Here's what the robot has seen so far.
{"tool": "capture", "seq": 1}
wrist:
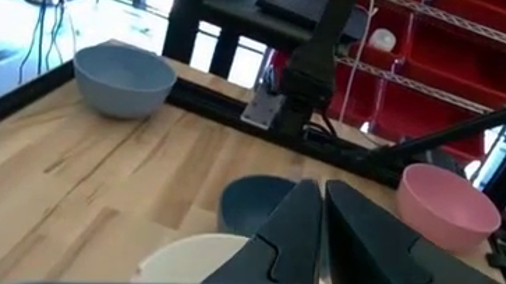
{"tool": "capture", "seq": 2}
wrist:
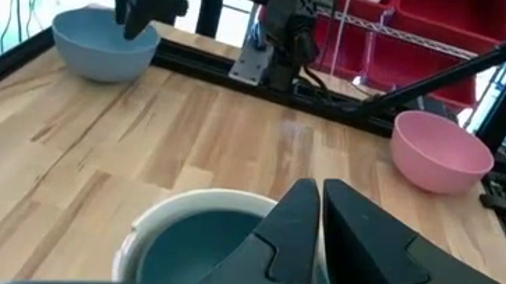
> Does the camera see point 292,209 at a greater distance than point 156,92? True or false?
false
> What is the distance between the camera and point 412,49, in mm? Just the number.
2173
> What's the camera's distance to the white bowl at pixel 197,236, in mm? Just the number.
382
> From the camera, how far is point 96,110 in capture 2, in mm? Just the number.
612
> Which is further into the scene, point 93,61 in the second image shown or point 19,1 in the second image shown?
point 19,1 in the second image shown
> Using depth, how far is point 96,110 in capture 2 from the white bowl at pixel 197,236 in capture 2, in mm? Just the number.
306
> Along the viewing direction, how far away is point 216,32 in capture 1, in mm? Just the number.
1093
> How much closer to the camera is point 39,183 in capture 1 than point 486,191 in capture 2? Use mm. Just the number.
183
